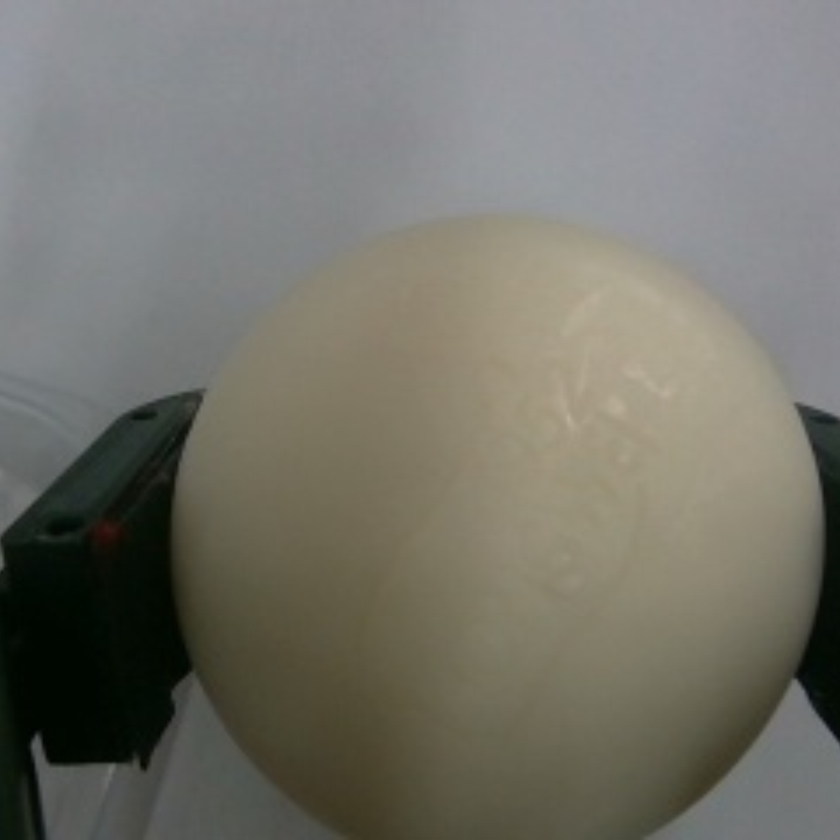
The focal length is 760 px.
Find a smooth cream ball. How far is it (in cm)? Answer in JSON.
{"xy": [498, 484], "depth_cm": 6.6}
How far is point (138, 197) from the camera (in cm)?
12.7
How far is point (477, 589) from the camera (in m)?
0.065
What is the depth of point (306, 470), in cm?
6.9
